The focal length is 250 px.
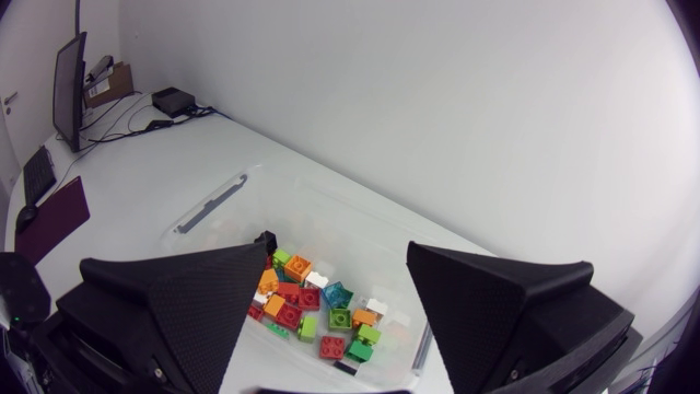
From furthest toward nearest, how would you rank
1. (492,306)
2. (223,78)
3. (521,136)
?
(223,78)
(521,136)
(492,306)

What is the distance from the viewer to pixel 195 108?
0.80m

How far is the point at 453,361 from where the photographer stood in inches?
2.47

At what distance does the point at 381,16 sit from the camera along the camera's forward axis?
40.1cm

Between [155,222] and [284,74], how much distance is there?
47.6 cm

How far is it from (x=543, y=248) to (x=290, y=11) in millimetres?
827

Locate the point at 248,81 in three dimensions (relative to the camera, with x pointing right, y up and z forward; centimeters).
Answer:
(-27.8, 31.4, 67.8)

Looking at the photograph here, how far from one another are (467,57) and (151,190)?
736 mm

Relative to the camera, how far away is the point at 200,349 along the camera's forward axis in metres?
0.05

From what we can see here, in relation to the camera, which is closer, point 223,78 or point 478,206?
point 478,206

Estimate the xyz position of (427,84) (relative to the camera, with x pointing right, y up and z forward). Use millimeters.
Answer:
(166, 190, 428)

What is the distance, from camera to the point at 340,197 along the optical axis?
0.30 m

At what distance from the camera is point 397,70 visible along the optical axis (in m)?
0.45

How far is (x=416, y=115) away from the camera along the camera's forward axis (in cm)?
47.1

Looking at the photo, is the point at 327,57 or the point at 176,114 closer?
the point at 327,57

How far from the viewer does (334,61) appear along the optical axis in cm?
50.7

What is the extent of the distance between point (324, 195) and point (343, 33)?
0.37 metres

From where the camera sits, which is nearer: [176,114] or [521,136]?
[521,136]

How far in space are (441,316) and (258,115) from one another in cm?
75.6

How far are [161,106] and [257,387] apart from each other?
999mm

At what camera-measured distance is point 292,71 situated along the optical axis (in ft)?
1.90

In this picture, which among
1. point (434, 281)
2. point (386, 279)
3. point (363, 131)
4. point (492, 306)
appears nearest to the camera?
point (492, 306)

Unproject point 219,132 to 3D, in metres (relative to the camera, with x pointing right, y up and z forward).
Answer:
(-0.385, 0.164, 0.717)
